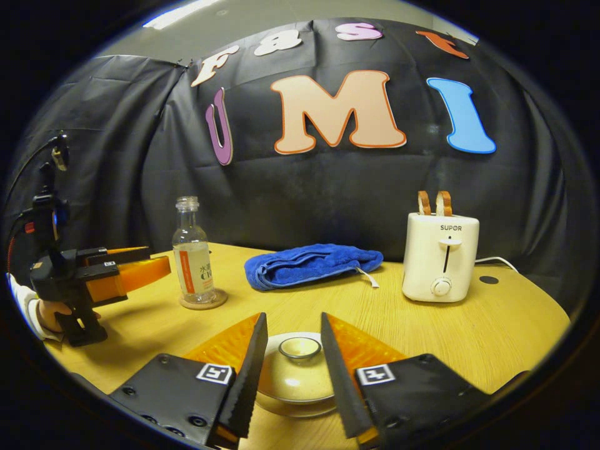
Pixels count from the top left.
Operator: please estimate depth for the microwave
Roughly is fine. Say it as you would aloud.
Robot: not in view
Operator: Point to the white toaster.
Robot: (441, 256)
Operator: What distance separates pixel (211, 284) from the camera? Roughly is fine. Say it as you would aloud.
Robot: thirty-one centimetres
Operator: Please tell me the depth of the bottle as seen from the camera. Roughly is fine. Say it as you would aloud.
Robot: twenty-eight centimetres
Operator: Locate a folded blue towel with one point.
Robot: (309, 264)
